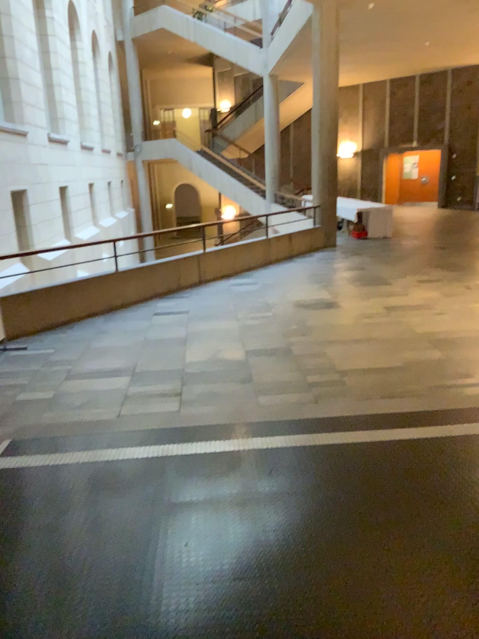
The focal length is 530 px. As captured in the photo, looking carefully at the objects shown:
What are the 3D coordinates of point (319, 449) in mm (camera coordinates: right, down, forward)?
(497, 841, 3270)

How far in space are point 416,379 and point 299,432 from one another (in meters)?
1.35

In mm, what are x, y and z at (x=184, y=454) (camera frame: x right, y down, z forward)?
(-331, 871, 3266)

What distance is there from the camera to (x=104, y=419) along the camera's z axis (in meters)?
3.88

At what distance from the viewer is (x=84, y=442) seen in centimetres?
350

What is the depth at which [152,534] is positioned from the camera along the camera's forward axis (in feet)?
8.16

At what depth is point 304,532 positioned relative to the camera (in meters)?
2.46

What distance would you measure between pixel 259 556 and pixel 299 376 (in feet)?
7.55

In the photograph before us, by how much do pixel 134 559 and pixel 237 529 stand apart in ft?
1.59

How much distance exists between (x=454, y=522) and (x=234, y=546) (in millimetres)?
1024

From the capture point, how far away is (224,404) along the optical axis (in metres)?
4.06

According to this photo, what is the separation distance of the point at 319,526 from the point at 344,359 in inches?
97.5

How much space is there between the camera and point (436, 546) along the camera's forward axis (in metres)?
2.30

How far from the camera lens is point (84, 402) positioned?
4211 mm

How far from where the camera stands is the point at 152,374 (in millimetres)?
4680

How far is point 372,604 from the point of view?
2.00 metres

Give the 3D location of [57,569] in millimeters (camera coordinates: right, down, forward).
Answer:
(-778, 1101, 2283)

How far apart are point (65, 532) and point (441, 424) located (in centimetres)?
241
